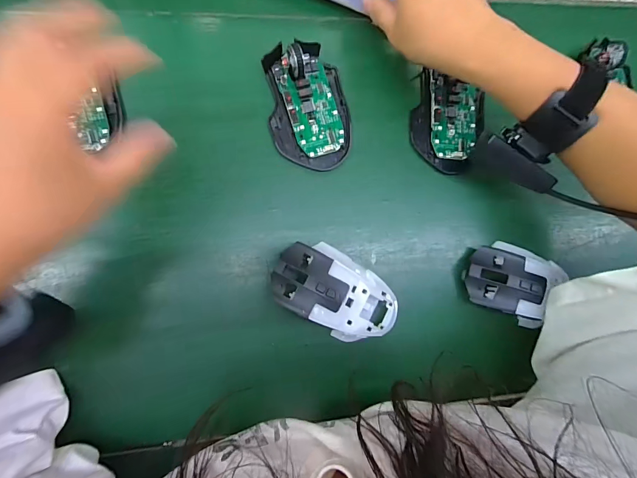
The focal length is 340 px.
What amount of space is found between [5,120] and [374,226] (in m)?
0.261

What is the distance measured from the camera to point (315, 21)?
0.320 metres

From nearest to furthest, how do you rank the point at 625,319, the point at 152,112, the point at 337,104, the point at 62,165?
the point at 62,165 → the point at 625,319 → the point at 152,112 → the point at 337,104

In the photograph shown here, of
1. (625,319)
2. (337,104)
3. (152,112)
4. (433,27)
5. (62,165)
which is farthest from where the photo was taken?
(337,104)

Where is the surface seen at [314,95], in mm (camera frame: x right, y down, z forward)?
(-4, -131, 309)

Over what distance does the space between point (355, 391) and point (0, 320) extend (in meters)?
0.272

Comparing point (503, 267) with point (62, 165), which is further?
point (503, 267)

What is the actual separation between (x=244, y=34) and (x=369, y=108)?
135mm

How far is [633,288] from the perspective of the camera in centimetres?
23.1

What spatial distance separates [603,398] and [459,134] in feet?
0.776

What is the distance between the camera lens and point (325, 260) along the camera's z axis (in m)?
0.280

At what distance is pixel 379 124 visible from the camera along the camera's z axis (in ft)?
1.064

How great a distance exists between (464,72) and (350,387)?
291mm

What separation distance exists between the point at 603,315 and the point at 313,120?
0.884 ft

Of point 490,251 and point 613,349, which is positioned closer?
point 613,349

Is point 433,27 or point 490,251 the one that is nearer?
point 433,27

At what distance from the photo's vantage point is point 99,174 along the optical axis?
0.181m

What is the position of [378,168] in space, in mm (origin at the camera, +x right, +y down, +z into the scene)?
(57, -67, 323)

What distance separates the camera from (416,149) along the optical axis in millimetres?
326

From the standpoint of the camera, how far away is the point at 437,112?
0.322 meters

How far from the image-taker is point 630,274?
23.5 cm

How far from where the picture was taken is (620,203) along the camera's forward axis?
10.34 inches

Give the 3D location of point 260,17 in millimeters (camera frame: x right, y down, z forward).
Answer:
(-54, -206, 315)
